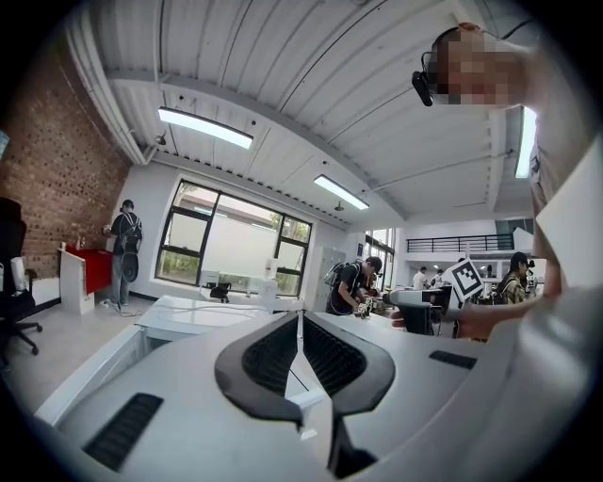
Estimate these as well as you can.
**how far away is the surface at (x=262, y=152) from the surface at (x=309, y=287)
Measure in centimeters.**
321.6 cm

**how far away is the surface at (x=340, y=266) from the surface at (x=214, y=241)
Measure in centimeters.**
273.9 cm

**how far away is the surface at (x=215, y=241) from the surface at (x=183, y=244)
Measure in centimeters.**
72.1 cm

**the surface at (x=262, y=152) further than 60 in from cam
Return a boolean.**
true

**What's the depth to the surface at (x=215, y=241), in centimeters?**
294.9 cm

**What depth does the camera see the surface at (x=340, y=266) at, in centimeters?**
192.4 cm

